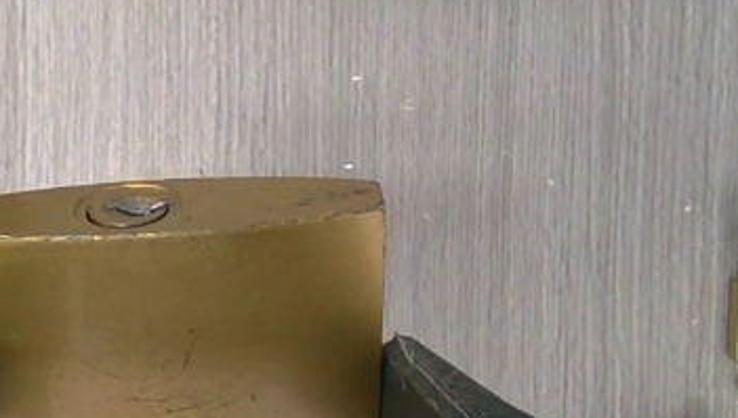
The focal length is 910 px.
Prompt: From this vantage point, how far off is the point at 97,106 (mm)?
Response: Around 357mm.

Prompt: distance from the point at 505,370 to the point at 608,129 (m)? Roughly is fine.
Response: Around 0.10m.

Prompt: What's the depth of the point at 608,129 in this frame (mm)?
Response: Around 379mm.

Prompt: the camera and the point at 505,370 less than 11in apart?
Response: Nope.

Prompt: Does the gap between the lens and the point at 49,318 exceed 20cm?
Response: Nope.

